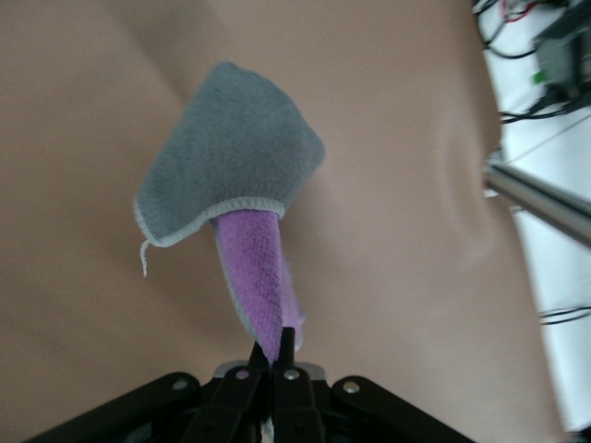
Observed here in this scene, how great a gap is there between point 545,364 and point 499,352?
0.20 m

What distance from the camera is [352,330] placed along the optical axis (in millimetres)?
725

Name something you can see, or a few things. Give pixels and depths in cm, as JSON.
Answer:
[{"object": "metal frame bar", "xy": [540, 200], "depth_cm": 49.8}, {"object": "towel", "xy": [232, 157], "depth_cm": 14.5}]

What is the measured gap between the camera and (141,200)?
0.510 ft

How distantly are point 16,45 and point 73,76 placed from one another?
0.185 feet

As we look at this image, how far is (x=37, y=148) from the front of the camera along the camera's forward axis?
0.44m

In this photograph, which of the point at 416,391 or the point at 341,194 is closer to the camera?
the point at 341,194

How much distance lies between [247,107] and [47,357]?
2.128 ft

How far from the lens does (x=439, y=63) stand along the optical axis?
1.647ft

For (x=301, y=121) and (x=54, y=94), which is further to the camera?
(x=54, y=94)

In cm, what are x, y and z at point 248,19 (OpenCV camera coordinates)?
(-5.9, -24.6, 42.5)

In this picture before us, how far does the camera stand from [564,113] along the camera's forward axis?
22.67 inches

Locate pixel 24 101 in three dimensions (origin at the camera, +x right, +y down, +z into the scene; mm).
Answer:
(-319, -145, 413)

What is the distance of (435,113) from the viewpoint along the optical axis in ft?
1.76

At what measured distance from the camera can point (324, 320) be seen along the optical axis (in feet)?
2.27

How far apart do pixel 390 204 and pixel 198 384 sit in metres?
0.53

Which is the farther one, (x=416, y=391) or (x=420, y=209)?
(x=416, y=391)

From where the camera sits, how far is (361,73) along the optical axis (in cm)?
48.6
